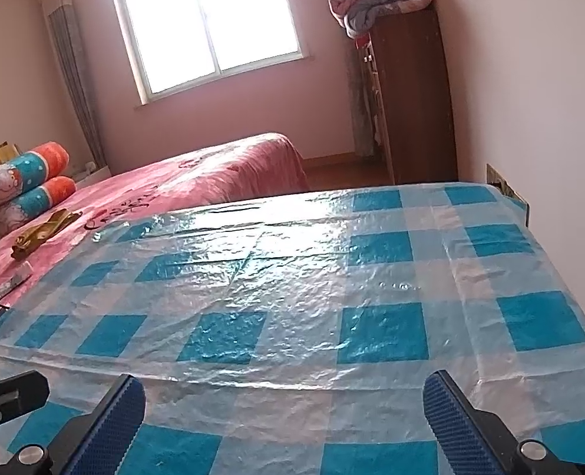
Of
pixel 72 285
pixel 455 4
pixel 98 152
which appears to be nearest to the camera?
pixel 72 285

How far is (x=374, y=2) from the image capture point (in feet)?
4.04

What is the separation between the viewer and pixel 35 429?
7.45 inches

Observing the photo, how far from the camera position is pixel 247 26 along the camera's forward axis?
8.090ft

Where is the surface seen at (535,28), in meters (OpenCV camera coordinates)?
(0.480, -0.436, 0.514)

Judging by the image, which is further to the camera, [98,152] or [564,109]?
[98,152]

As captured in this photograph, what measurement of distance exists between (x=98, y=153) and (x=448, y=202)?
3.27 metres

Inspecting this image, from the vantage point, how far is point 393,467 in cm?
13.9

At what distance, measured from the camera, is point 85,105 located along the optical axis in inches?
106.43

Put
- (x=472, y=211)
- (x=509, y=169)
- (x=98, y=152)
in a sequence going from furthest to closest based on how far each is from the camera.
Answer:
(x=98, y=152)
(x=509, y=169)
(x=472, y=211)

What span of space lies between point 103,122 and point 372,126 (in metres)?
2.32

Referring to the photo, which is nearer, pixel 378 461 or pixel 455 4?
pixel 378 461

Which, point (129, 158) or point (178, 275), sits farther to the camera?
point (129, 158)

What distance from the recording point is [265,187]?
1389 millimetres

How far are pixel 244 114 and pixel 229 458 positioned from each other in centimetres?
277.4

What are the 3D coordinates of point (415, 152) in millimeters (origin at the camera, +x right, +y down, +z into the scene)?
(551, -393, 1544)

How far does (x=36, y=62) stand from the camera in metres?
2.40

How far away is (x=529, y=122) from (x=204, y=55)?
2616mm

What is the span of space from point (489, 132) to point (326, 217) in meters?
0.88

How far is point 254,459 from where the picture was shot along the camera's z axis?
158mm

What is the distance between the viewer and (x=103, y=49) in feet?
8.44

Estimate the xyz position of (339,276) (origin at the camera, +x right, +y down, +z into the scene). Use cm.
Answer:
(3.8, 3.1, 29.5)

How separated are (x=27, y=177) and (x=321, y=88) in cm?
207.2
